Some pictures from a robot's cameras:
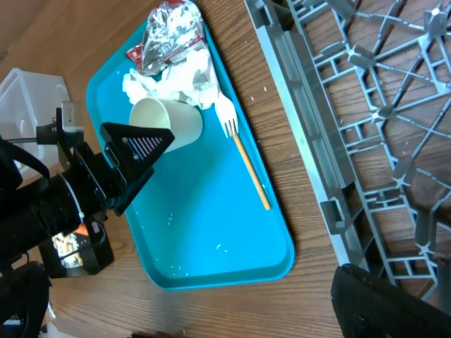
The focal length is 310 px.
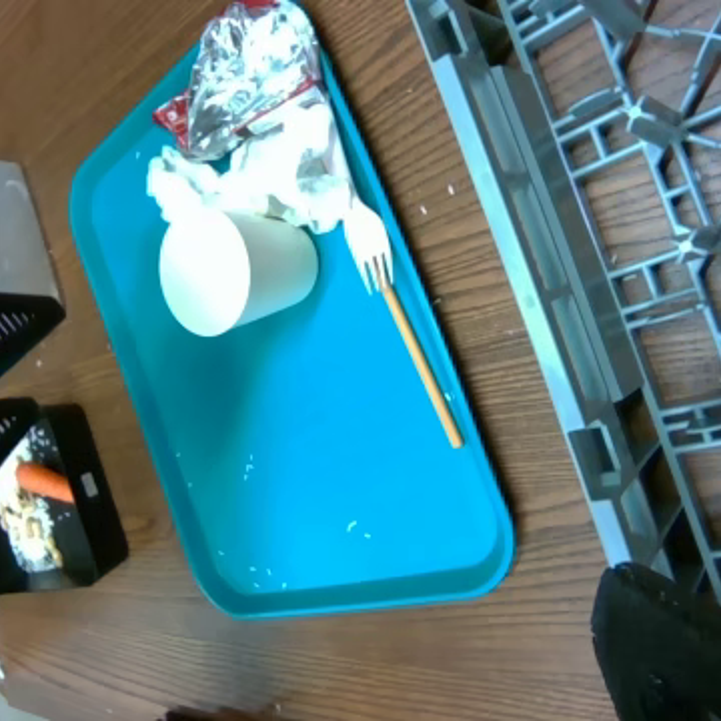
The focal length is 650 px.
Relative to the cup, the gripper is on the right.
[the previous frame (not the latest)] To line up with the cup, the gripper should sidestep left.
